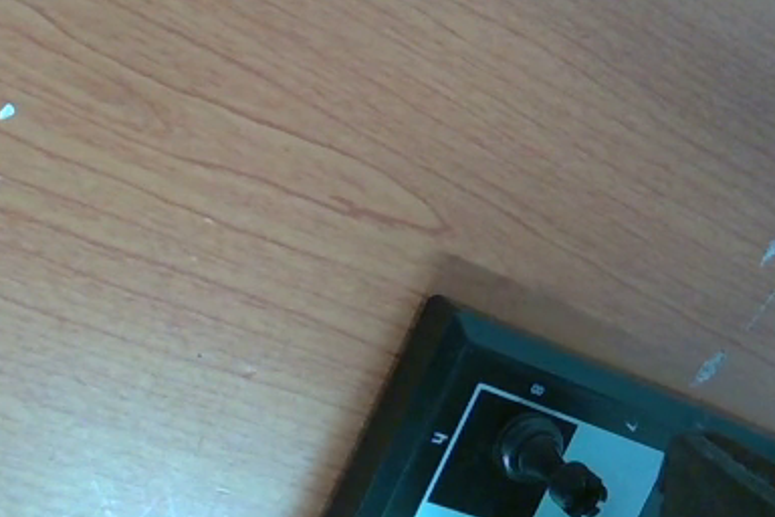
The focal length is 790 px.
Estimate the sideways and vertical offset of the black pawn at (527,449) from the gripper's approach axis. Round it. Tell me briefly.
Go 6 centimetres to the right and 6 centimetres down.

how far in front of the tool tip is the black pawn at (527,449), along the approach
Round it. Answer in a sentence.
Along the gripper's pointing direction, the black pawn at (527,449) lies ahead of the fingertips by 7 centimetres.

